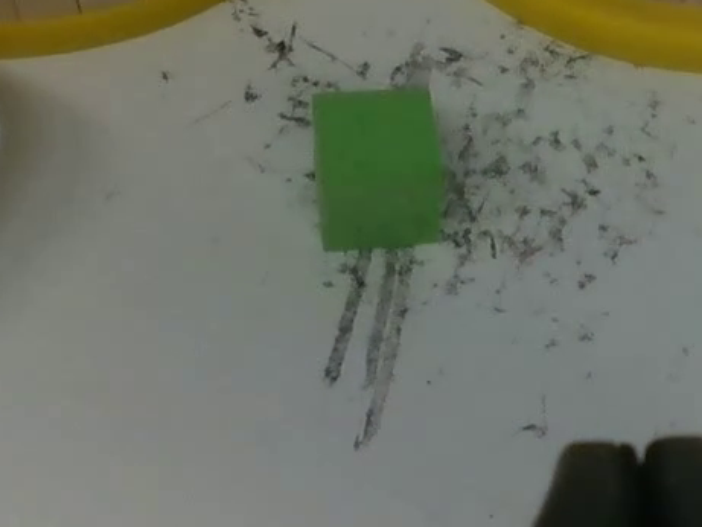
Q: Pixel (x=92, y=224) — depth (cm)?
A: Approximately 42.2 cm.
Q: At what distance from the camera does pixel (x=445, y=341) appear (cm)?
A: Depth: 39.8 cm.
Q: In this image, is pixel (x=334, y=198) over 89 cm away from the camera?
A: No.
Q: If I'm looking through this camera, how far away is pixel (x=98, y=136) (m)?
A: Maybe 0.442 m.
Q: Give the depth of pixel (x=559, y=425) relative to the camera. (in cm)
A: The depth is 38.2 cm.
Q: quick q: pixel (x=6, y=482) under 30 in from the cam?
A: Yes.
